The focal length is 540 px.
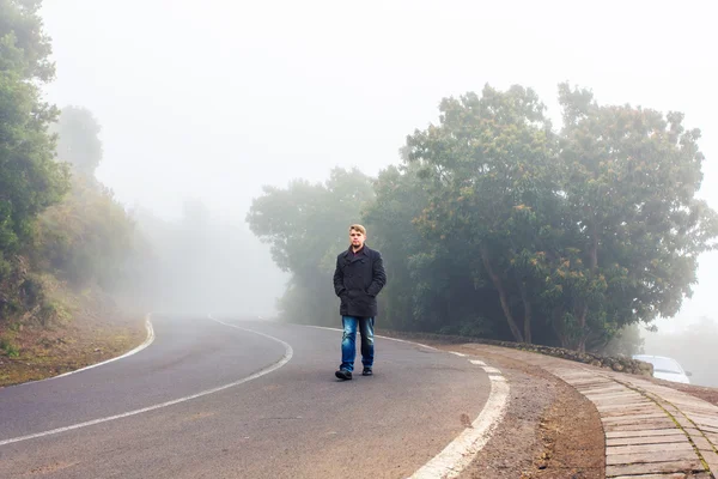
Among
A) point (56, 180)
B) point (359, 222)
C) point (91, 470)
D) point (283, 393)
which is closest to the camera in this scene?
point (91, 470)

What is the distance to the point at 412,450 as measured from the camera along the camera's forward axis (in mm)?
3945

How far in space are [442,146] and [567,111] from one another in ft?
17.2

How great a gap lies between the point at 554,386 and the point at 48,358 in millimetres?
9856

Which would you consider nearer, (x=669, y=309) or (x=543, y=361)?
(x=543, y=361)

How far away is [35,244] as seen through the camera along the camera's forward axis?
15.6 meters

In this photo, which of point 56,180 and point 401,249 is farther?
point 401,249

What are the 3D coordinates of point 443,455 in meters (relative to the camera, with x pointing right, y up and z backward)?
(0.60, -1.54, -3.81)

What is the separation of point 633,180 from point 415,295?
8788 millimetres

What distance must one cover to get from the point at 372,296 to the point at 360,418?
108 inches

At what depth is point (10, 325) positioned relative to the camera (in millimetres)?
13148

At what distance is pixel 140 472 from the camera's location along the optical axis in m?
3.59

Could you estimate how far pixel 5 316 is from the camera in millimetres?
13336

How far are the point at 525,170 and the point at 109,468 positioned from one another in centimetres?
1508

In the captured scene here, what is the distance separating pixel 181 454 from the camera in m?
3.98

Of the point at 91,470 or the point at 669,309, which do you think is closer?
the point at 91,470

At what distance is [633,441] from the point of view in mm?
3875

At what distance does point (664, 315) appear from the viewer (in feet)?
61.7

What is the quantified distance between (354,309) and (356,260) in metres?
0.70

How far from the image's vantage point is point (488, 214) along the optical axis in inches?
698

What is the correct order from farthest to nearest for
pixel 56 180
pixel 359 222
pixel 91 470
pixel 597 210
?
pixel 359 222 > pixel 597 210 > pixel 56 180 > pixel 91 470

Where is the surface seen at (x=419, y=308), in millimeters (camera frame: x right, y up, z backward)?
(2414, -2749, -21391)

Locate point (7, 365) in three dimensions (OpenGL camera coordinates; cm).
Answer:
(-642, -231, -979)
